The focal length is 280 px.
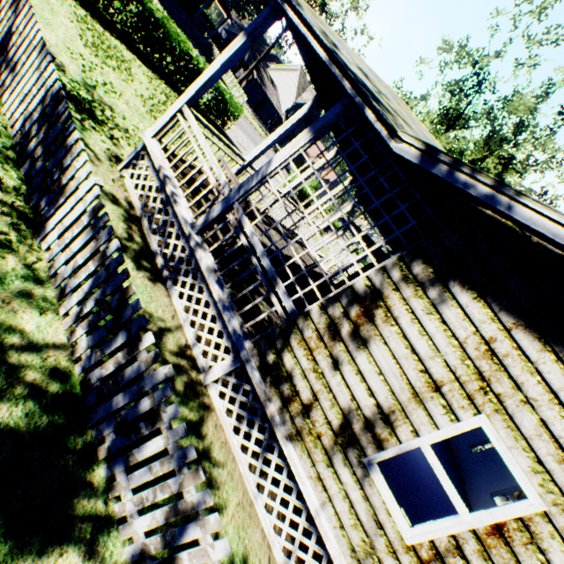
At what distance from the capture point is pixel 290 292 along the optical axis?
27.3 ft

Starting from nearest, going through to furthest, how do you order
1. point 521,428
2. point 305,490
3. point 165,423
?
point 165,423 < point 521,428 < point 305,490

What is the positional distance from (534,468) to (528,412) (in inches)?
22.8

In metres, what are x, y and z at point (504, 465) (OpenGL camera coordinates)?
(11.63, -9.61, -14.74)

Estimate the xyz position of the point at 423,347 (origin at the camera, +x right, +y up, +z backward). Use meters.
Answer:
(1.80, -0.83, -3.59)

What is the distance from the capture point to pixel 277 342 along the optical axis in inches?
173

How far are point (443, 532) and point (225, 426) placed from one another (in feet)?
10.6

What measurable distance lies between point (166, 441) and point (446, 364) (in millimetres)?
3257

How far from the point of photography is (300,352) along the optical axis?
167 inches

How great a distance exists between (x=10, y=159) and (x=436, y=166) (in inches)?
229

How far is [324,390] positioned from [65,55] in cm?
991

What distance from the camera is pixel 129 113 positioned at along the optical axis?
27.1 ft

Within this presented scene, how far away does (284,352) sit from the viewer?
14.2 feet

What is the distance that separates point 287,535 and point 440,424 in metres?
3.25

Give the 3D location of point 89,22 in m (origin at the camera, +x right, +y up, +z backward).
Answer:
(-6.42, 8.65, -9.40)

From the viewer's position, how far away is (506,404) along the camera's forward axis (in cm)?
321

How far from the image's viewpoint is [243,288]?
5.88 meters

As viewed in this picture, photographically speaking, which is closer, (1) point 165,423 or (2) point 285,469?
(1) point 165,423

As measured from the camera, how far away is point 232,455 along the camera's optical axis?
457 cm

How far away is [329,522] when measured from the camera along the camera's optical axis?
3.88m

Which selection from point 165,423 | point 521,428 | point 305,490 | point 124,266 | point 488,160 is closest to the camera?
point 165,423

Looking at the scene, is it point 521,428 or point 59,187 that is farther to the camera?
point 59,187

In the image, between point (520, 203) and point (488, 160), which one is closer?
point (520, 203)
